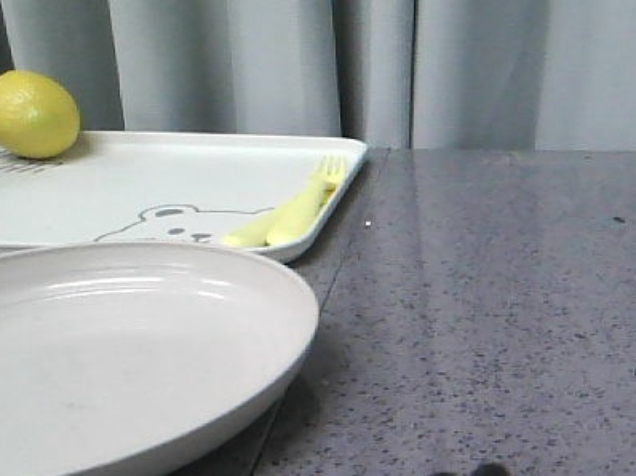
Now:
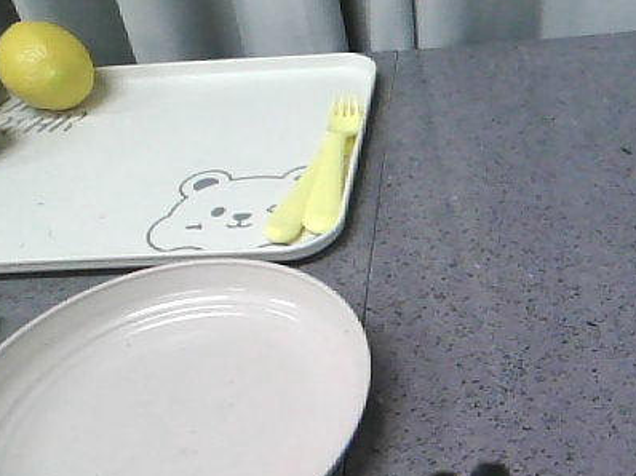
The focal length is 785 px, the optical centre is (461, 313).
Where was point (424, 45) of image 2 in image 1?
[417, 147]
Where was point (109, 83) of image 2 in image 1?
[92, 145]
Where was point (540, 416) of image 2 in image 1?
[517, 406]
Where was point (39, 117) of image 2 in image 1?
[11, 162]
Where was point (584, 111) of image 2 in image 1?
[575, 193]
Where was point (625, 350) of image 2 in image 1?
[619, 358]
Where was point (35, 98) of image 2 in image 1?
[13, 140]
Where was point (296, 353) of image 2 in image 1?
[232, 335]
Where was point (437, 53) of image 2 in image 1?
[429, 151]
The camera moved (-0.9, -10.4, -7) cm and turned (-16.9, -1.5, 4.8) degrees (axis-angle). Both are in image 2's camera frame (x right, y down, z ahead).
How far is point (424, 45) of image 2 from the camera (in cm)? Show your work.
Match in image 1: (417, 147)
Lens distortion: small
Without the rotation = (417, 147) rotated by (16.9, 1.5, -4.8) degrees = (408, -114)
Disparity in y = -114 - 45 = -159 px
Pixels from centre = -114 - 313 = -427 px
Depth = (focal length · move down - pixels from centre · move ahead) / disparity = (785 · (-10.4) - (-427) · (-7)) / (-159) = (-8164 - 2989) / (-159) = -11153 / (-159) = 70.1 cm
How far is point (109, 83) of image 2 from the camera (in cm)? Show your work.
Match in image 1: (92, 145)
Lens distortion: small
Without the rotation = (92, 145) rotated by (16.9, 1.5, -4.8) degrees = (54, -81)
Disparity in y = -81 - 83 = -164 px
Pixels from centre = -81 - 313 = -394 px
Depth = (focal length · move down - pixels from centre · move ahead) / disparity = (785 · (-10.4) - (-394) · (-7)) / (-164) = (-8164 - 2758) / (-164) = -10922 / (-164) = 66.6 cm
